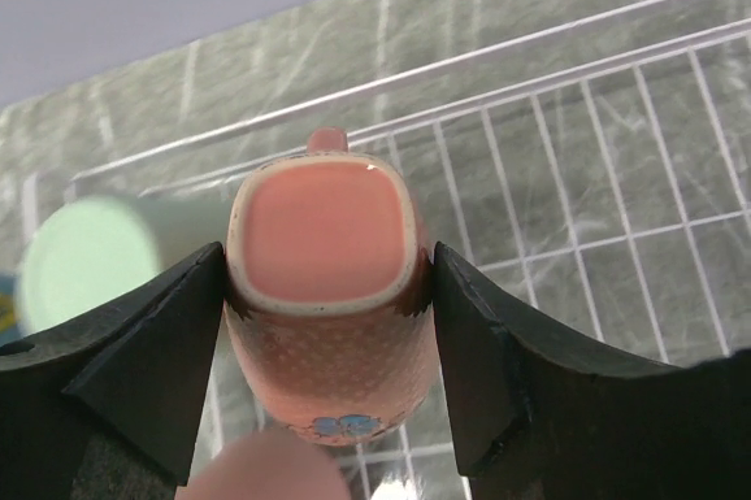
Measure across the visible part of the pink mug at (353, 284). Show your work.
True size ≈ 5.1 cm
Edges: (228, 295), (429, 279)
Size in the image = √((429 − 228)² + (295 − 279)²) = 202 px
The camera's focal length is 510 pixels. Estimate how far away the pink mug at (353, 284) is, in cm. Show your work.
Distance = focal length × true size ÷ size in the image = 510 × 5.1 ÷ 202 = 12.9 cm
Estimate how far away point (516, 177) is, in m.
0.312
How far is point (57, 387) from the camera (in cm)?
6.5
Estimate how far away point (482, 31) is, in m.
0.329
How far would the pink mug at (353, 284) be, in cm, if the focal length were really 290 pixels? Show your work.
Distance = focal length × true size ÷ size in the image = 290 × 5.1 ÷ 202 = 7.3 cm
